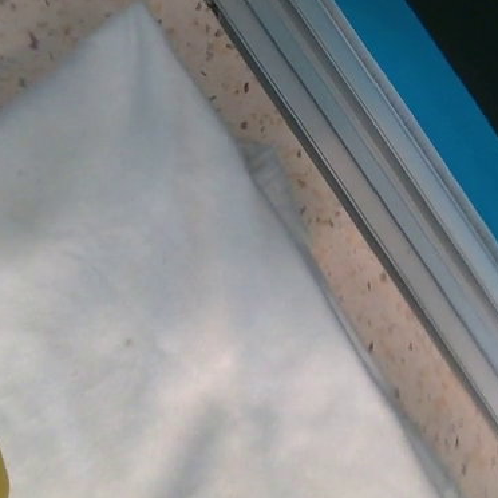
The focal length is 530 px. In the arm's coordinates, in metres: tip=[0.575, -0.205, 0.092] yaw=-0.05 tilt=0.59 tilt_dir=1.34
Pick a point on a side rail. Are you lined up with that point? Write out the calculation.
Side rail: pixel (356, 145)
Spot straight below the gripper: (231, 411)
Offset right in the picture ≈ 0.044 m
Offset up in the picture ≈ 0.087 m
Picture right, in the arm's axes = (cos(yaw), sin(yaw)) = (cos(-0.05), sin(-0.05)) = (0.999, -0.050)
Picture up, in the arm's axes = (-sin(yaw), cos(yaw)) = (0.050, 0.999)
Move = offset right × picture right + offset up × picture up = 0.044 × (0.999, -0.050) + 0.087 × (0.050, 0.999) = (0.048, 0.085) m
New position = tip + move = (0.575, -0.205) + (0.048, 0.085) = (0.623, -0.120) m
Length of the move = √(0.048² + 0.085²) = 0.098 m
Lined up (within 0.02 m)? 0.098 ≥ 0.02, so no
